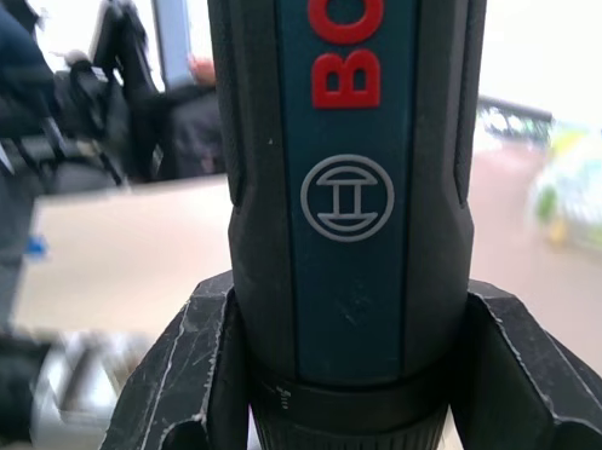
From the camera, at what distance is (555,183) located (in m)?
0.536

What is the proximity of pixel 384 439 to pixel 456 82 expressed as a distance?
5.5 centimetres

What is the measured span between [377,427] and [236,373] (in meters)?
0.024

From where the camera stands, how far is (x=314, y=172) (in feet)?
0.198

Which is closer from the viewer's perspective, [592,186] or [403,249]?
[403,249]

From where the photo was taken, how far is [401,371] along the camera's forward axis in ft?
0.230

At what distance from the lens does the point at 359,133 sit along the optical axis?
59 millimetres

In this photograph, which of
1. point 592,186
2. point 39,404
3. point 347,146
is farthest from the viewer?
point 592,186

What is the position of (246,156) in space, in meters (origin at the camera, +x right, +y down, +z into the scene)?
(-0.007, -0.009, 0.063)

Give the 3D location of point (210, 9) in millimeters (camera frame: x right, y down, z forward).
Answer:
(-12, -28, 62)

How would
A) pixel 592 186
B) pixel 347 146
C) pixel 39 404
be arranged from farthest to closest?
pixel 592 186 → pixel 39 404 → pixel 347 146

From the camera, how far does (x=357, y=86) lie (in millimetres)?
58

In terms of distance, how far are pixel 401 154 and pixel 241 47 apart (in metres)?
0.024

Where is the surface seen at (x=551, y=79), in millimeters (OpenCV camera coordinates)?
(452, -263, 844)

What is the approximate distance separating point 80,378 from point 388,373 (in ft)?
0.637

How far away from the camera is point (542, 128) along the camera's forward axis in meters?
0.823

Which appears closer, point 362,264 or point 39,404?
point 362,264

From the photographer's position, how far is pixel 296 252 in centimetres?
6.4

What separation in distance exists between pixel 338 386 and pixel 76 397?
0.185 meters

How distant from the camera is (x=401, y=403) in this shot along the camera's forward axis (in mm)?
73

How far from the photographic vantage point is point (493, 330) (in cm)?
6.8
